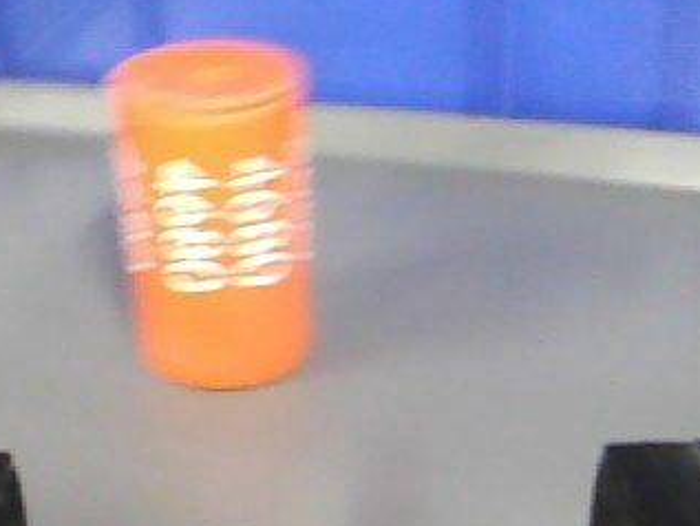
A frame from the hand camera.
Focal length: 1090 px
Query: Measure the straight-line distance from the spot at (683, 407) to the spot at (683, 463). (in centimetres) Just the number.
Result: 18.7
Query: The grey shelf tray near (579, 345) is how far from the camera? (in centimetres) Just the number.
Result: 31.6
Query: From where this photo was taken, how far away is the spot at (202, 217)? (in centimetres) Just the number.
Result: 26.5
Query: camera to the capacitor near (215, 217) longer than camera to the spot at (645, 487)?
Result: yes
